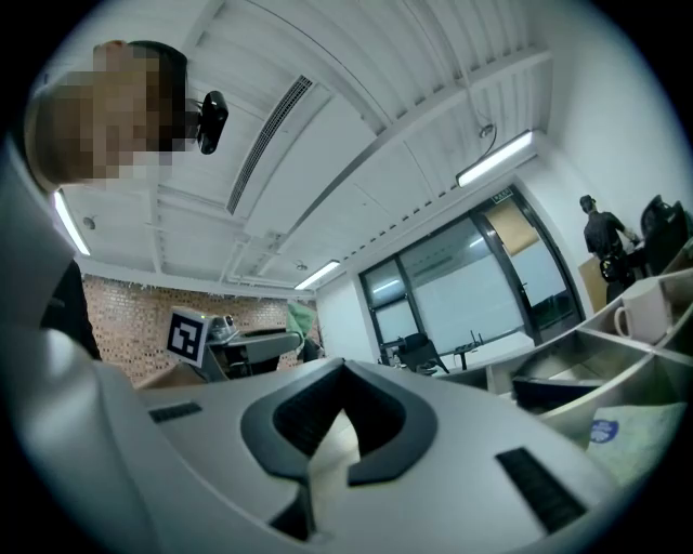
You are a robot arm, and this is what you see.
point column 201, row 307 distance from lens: 2.62 metres
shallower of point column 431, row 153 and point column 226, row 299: point column 431, row 153
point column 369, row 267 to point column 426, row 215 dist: 1.59 metres
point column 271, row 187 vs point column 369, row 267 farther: point column 369, row 267
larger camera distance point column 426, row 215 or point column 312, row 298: point column 312, row 298
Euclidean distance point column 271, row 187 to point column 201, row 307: 2.94 metres
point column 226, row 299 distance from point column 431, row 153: 4.38 metres
